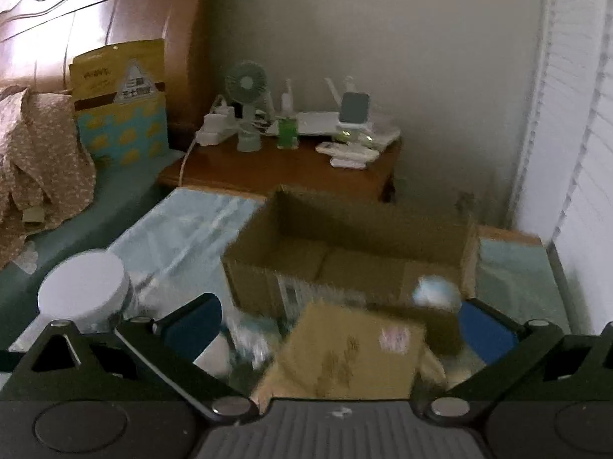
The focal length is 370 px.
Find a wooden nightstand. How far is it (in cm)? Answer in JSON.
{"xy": [290, 165], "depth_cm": 77.7}
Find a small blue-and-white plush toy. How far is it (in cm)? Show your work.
Pixel: (437, 292)
Endpoints: (414, 288), (460, 296)
Size in pixels = sqrt((460 - 414)^2 + (296 - 288)^2) = 47 px
Actual size ≈ 4.0 cm
Depth = focal length * actual size / size in pixels = 370 * 4.0 / 47 = 31.5 cm
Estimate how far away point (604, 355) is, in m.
0.066
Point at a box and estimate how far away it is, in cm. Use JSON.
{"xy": [350, 265], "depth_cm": 40.5}
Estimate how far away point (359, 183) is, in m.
0.717
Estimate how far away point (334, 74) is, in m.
0.938
